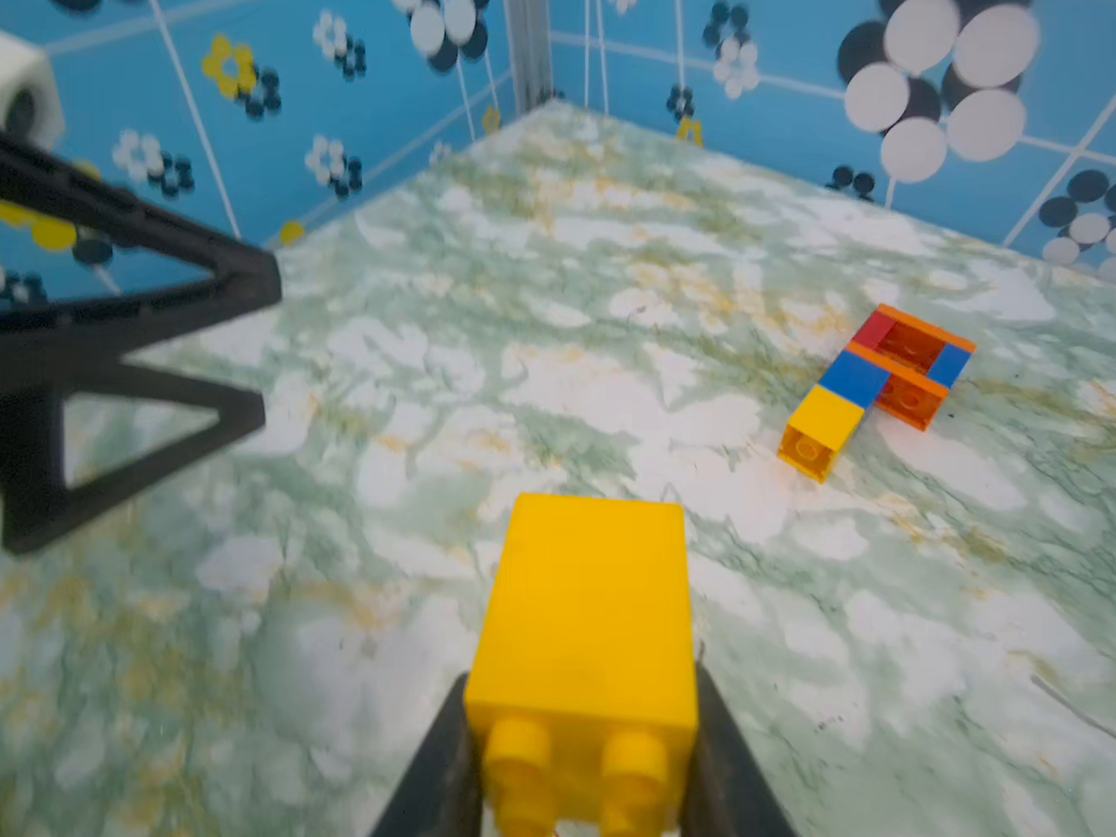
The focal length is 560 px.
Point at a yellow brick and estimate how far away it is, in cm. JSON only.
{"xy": [584, 682], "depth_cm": 7.7}
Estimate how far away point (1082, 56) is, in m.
0.427
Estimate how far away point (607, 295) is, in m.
0.471
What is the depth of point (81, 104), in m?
0.426
